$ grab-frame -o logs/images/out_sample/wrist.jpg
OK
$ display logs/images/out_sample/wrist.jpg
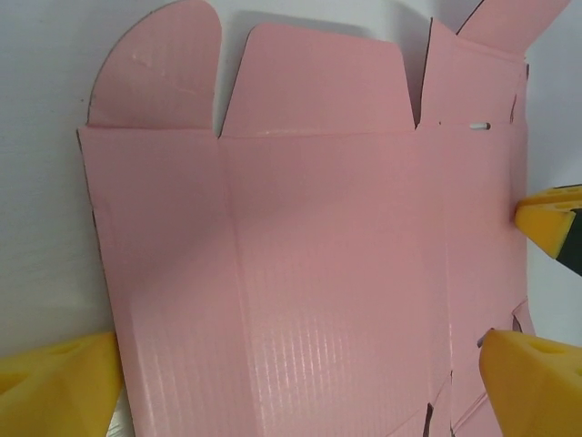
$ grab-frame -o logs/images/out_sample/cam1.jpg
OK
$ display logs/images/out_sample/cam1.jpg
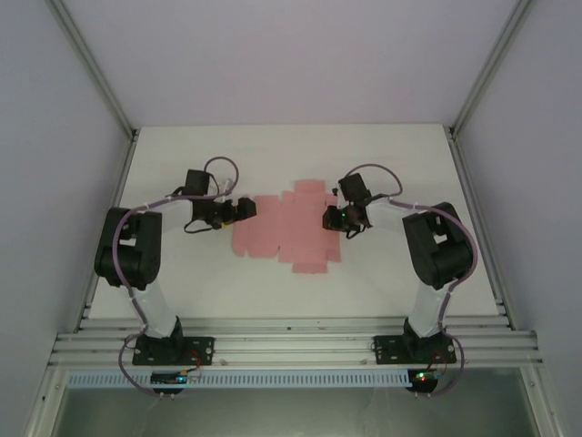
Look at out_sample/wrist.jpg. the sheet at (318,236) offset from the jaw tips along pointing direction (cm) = 4.8
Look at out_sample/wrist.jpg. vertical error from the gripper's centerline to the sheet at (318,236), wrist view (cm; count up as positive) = 0.7
